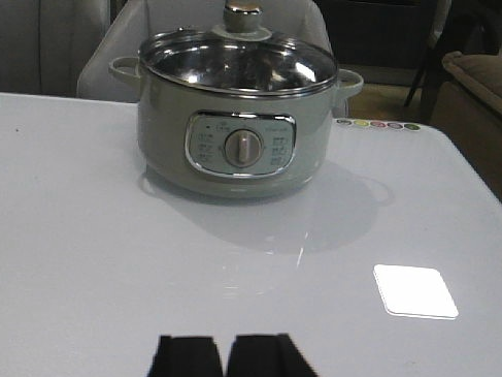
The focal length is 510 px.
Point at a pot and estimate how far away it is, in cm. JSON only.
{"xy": [239, 97], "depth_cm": 51.8}
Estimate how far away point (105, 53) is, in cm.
90.1
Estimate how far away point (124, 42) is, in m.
0.91
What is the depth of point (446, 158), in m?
0.76
